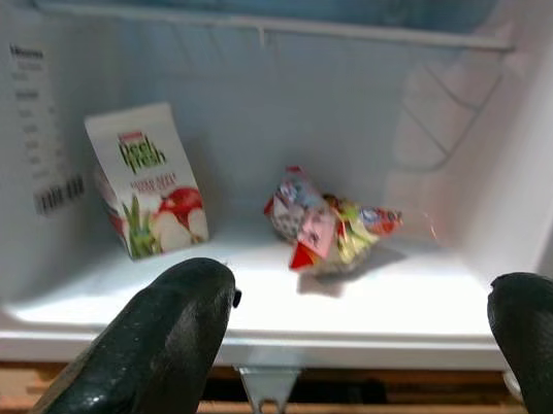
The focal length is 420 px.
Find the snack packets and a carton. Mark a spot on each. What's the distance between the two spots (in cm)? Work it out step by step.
Snack packets: pixel (330, 231), depth ≈ 32.5 cm
Carton: pixel (151, 181), depth ≈ 33.6 cm
Gap in the image plane ≈ 15.1 cm
Depth gap = 33.6 - 32.5 = 1.1 cm
Straight-line distance = √(gap in the image plane² + depth gap²) = √(15.1² + 1.1²) = 15.1 cm
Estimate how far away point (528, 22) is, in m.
0.290
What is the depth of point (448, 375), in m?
0.317
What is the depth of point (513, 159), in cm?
30.8
